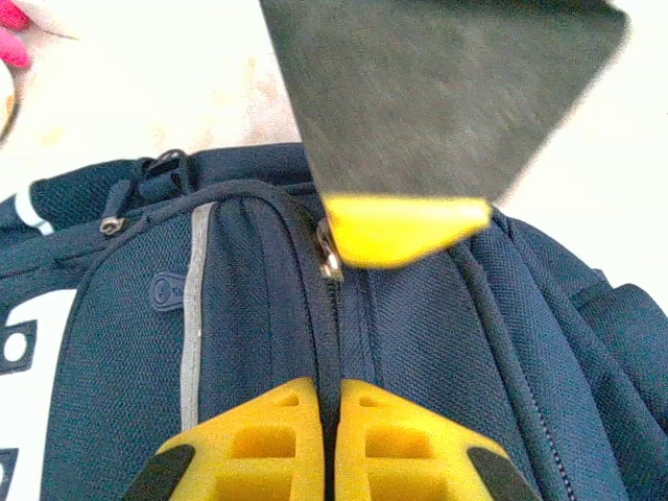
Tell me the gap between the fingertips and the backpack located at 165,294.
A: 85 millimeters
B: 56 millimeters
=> A
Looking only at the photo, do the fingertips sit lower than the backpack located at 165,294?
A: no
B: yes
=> B
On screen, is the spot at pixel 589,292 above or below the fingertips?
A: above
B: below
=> A
